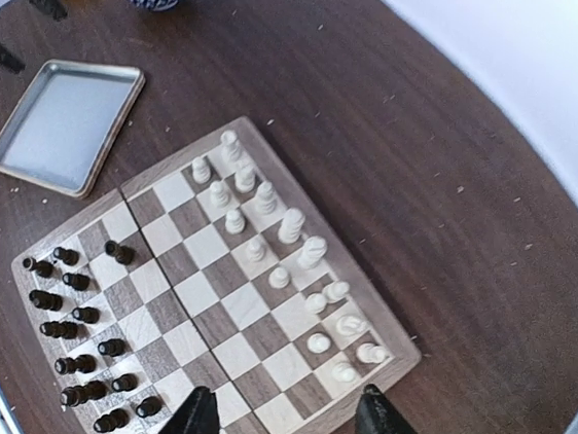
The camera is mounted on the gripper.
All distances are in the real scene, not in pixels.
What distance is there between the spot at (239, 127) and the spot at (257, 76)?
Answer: About 0.095 meters, straight-line.
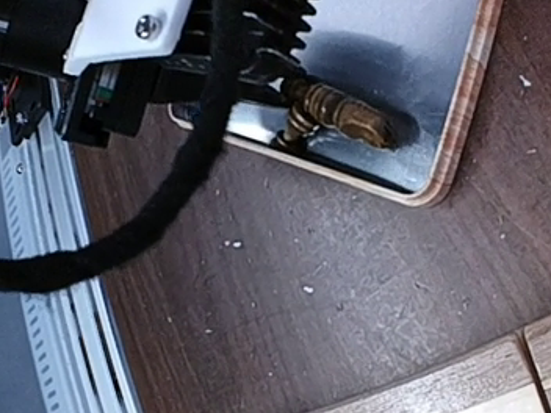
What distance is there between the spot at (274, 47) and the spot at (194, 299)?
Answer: About 0.189 meters, straight-line.
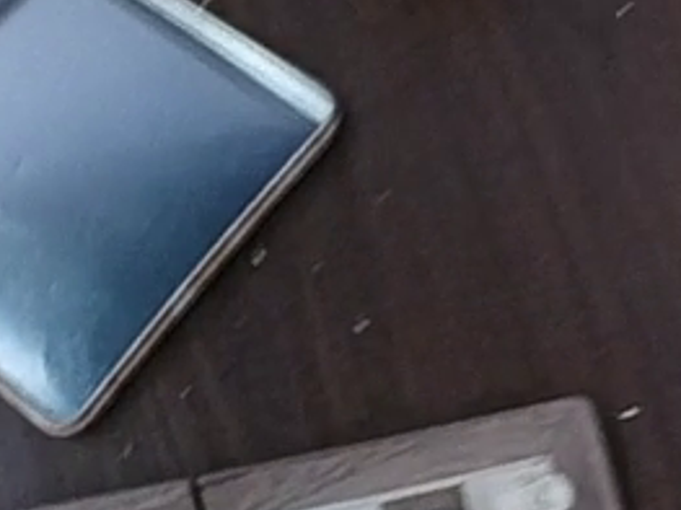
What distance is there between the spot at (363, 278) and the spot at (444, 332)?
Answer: About 0.038 meters, straight-line.
